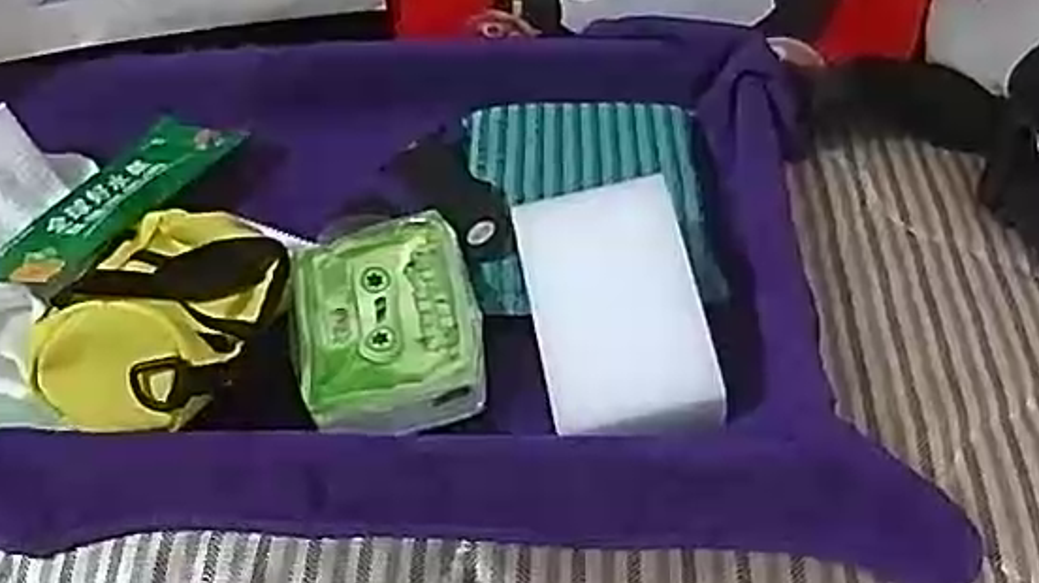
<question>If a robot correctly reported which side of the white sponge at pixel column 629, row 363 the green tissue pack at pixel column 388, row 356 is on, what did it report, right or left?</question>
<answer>left</answer>
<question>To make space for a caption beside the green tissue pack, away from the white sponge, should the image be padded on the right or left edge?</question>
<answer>left</answer>
